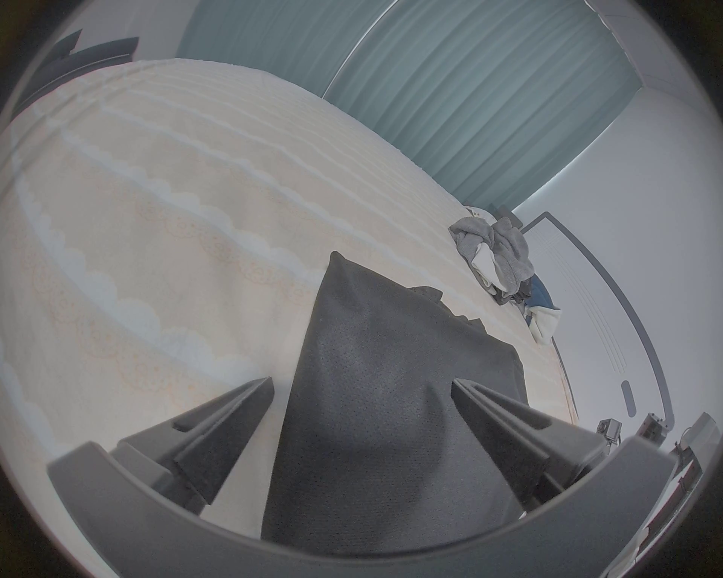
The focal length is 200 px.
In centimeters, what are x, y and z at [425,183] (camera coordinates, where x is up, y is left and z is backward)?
(42.6, -26.3, -70.5)

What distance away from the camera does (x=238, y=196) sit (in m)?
0.130

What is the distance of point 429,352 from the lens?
0.129 m

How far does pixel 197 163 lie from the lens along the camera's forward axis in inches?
4.69

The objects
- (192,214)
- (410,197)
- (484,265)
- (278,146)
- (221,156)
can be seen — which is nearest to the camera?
(192,214)

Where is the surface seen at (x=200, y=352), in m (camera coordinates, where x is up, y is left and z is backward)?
(-0.029, 0.072, -0.071)

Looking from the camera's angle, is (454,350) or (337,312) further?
(454,350)

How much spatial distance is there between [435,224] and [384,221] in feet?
0.685

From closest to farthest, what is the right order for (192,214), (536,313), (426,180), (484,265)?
1. (192,214)
2. (484,265)
3. (536,313)
4. (426,180)

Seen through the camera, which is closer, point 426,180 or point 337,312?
point 337,312

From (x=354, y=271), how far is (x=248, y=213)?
0.296 ft

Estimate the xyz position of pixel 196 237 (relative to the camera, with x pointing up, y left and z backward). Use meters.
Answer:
(0.031, 0.099, -0.095)

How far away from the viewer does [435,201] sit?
56.4 centimetres

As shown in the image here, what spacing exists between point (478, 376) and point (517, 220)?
1.646 metres

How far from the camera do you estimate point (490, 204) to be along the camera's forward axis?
1.410m

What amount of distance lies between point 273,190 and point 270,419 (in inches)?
6.79

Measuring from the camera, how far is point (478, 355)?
170 mm

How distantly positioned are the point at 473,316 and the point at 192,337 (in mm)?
306

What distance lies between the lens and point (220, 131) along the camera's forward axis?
0.516 ft

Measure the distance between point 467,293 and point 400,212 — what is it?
170mm

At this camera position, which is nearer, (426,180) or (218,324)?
(218,324)

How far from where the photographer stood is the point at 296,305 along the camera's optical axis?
114 millimetres

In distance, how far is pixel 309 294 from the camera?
0.124m
